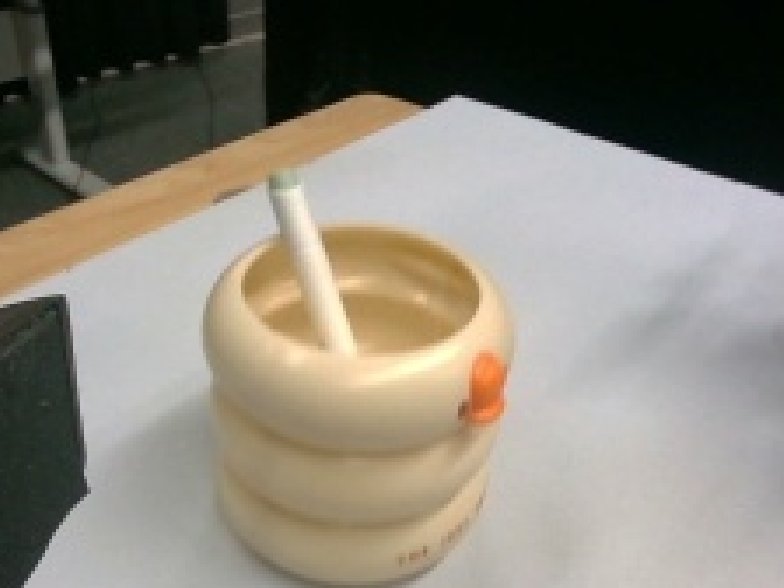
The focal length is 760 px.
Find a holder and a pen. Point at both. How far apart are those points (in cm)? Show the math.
Holder: at (358, 404), depth ≈ 21.8 cm
Pen: at (309, 264), depth ≈ 22.9 cm
Offset in the image plane ≈ 4.3 cm
Depth offset = 22.9 - 21.8 = 1.1 cm
Distance = √(offset in the image plane² + depth offset²) = √(4.3² + 1.1²) = 4.4 cm
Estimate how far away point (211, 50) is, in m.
2.679
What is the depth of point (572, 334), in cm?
40.3
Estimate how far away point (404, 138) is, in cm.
60.3
